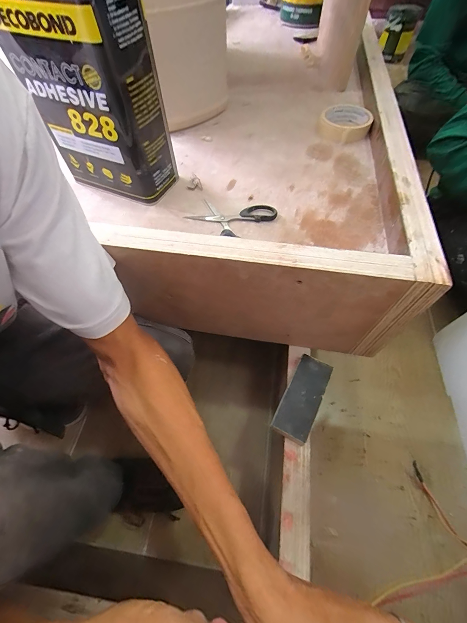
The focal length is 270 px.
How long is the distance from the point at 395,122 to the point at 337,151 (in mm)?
99

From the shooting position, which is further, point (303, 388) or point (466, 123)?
point (466, 123)

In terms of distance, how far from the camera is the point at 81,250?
245 mm

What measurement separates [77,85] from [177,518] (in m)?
0.672

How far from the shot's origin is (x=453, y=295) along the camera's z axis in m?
0.671

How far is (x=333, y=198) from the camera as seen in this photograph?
42.6cm

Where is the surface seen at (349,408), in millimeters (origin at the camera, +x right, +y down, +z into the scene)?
(260, 218, 608)

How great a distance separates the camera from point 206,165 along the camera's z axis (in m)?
0.482

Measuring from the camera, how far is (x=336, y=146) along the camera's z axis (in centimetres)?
50.6

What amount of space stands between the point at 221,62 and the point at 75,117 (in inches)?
13.50

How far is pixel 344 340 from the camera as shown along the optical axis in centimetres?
41.5

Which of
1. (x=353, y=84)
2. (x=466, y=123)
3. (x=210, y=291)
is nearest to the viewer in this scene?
(x=210, y=291)

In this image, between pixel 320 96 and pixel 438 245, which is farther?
pixel 320 96

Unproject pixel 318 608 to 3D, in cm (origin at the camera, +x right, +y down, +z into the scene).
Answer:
(6.0, 20.7, 18.9)

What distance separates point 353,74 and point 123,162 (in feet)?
1.996

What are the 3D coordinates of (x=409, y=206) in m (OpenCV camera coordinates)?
(0.229, -0.136, 0.352)

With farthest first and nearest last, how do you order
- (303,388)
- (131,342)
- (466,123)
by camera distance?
(466,123) → (303,388) → (131,342)

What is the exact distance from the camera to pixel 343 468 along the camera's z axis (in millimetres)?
550

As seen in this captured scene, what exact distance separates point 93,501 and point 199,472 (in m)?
0.181

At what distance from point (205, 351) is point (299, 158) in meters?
0.483

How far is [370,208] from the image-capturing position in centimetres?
41.5

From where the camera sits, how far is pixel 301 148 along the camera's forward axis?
0.499m

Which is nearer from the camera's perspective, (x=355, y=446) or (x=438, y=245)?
(x=438, y=245)
